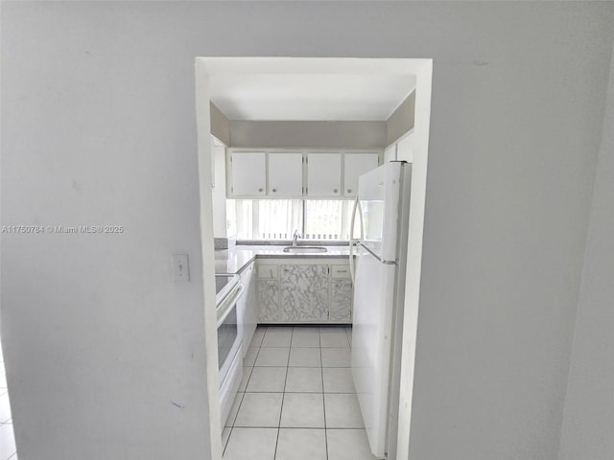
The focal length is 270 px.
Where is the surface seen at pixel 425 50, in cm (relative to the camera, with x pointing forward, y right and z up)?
(98, 44, 66)

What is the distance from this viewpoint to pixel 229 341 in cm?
184

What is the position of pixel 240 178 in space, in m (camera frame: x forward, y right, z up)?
(3.21, -0.80, 0.62)

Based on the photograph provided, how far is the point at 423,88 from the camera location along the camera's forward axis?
1.05 m

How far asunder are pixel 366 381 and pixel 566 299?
1.06m

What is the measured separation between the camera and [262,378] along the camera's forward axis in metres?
2.21

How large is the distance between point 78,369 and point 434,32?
6.51 feet

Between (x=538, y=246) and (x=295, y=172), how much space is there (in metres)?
2.52

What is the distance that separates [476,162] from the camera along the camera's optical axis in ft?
3.37

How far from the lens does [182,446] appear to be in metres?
1.19

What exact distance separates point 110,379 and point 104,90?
1201 millimetres

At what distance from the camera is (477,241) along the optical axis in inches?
41.9

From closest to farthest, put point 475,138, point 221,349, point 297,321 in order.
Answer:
1. point 475,138
2. point 221,349
3. point 297,321

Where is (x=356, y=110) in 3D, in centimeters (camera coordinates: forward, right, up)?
(281, 52, 126)

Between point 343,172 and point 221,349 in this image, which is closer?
point 221,349

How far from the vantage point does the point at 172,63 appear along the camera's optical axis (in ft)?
3.28

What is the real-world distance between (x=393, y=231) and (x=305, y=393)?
4.97 ft

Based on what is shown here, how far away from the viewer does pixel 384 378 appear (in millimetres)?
1360

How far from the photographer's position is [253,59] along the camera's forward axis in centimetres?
101

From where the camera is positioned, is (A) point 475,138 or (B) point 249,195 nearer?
(A) point 475,138

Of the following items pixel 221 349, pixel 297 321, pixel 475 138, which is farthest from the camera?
pixel 297 321

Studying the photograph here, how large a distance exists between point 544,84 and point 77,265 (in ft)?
6.44

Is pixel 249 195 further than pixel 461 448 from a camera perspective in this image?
Yes
